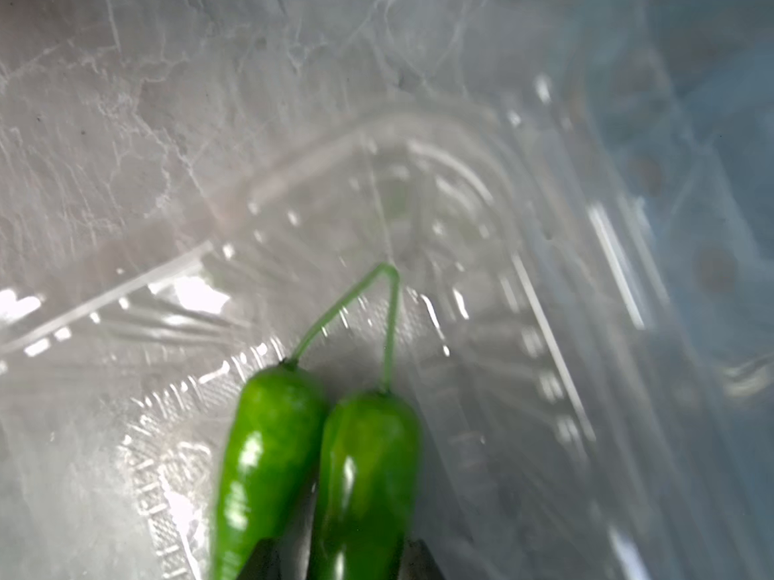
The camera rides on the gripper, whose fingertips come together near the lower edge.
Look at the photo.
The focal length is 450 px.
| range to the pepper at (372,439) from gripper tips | 2.5 centimeters |
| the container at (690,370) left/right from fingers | 8.0 centimeters right |
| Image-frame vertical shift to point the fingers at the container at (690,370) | Up |
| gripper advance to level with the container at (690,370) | 2.4 centimeters |
